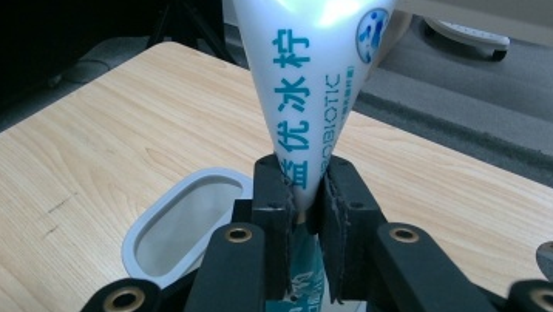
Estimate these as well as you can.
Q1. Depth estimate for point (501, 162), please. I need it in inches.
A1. ~44.7 inches

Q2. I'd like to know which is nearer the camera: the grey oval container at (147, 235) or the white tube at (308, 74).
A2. the white tube

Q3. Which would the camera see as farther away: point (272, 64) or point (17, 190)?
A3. point (17, 190)

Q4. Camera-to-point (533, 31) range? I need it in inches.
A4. ~40.6 inches

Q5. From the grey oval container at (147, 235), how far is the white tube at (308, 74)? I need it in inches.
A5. ~5.6 inches

